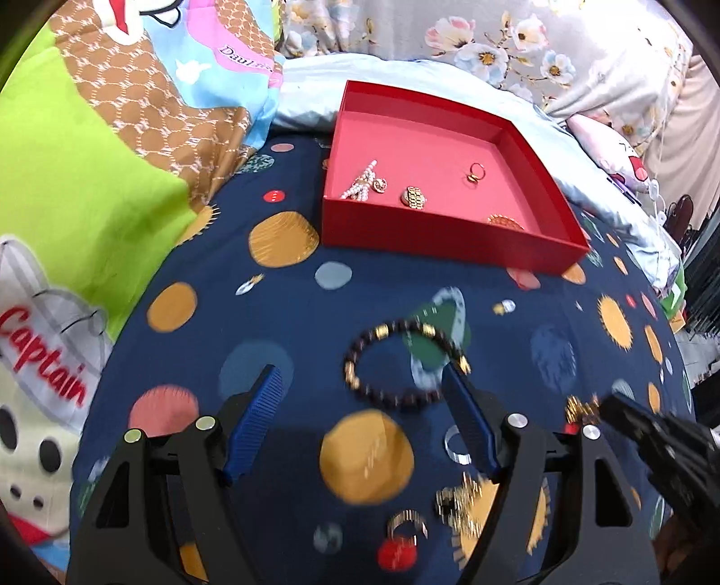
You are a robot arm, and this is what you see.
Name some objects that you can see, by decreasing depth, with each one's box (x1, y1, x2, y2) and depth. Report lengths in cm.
light blue blanket: [273, 54, 680, 291]; 36.8 cm
red open box: [321, 81, 589, 274]; 27.1 cm
gold ring: [487, 214, 524, 231]; 25.0 cm
white pearl jewelry: [341, 160, 377, 201]; 22.4 cm
dark beaded bracelet: [343, 319, 470, 410]; 13.7 cm
silver ring: [444, 425, 472, 465]; 12.1 cm
gold ring: [387, 509, 428, 545]; 10.0 cm

